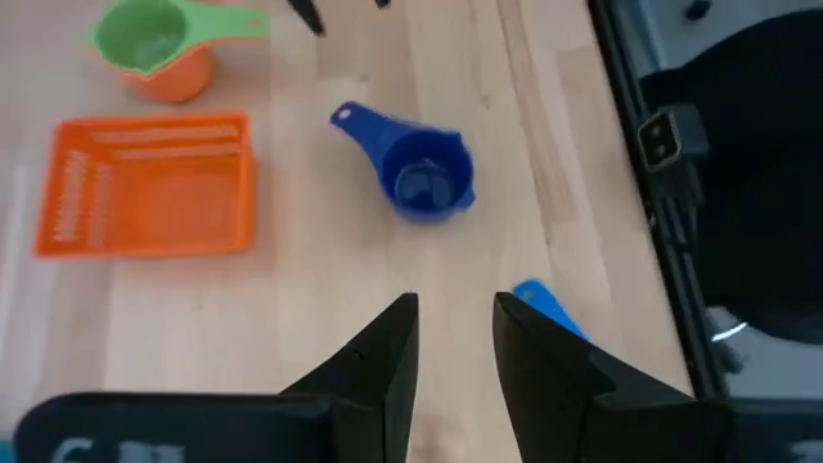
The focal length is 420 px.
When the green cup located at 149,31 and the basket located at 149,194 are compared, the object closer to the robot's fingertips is the basket.
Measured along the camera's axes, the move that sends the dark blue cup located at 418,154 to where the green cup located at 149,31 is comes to 0.254 meters left, 0.122 meters up and 0.021 meters forward.
